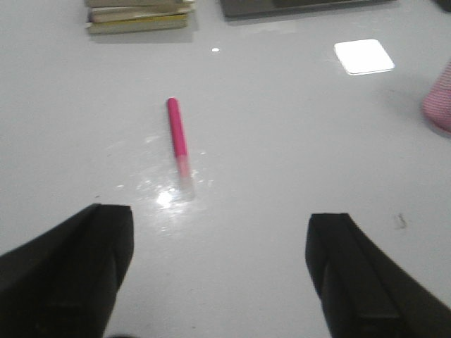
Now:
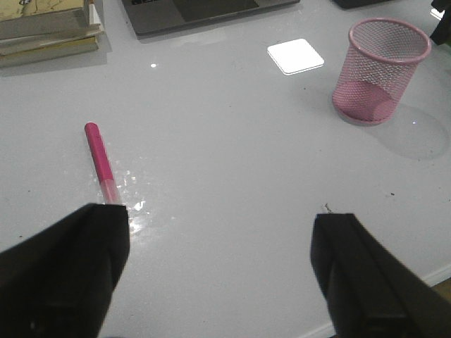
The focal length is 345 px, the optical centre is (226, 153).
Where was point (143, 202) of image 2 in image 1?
[213, 182]
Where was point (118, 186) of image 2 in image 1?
[191, 163]
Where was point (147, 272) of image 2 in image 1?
[210, 249]
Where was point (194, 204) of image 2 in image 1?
[261, 192]
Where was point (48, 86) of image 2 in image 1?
[137, 57]
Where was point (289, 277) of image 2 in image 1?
hidden
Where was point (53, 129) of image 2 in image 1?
[137, 99]
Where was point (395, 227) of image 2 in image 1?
out of view
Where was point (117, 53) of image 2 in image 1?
[203, 33]
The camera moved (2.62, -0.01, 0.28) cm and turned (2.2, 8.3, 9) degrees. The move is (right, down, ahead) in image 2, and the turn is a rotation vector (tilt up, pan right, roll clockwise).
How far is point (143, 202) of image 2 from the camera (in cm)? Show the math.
In image 1: (213, 182)
Lens distortion: small
With the camera's turn undone = (213, 182) rotated by (-2.2, -8.3, -9) degrees = (168, 202)
Disparity in x = 168 − 143 = 25 px
Pixels from centre = 168 − 226 = -58 px
Depth = (focal length × move right − pixels from centre × move ahead) / disparity = (345 × 2.62 − (-58) × 0.28) / 25 = (903.9 − (-16.24)) / 25 = 920.14 / 25 = 36.8 cm
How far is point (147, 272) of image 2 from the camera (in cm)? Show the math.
In image 1: (210, 249)
Lens distortion: small
With the camera's turn undone = (210, 249) rotated by (-2.2, -8.3, -9) degrees = (176, 270)
Disparity in x = 176 − 147 = 29 px
Pixels from centre = 176 − 226 = -50 px
Depth = (focal length × move right − pixels from centre × move ahead) / disparity = (345 × 2.62 − (-50) × 0.28) / 29 = (903.9 − (-14)) / 29 = 917.9 / 29 = 31.7 cm
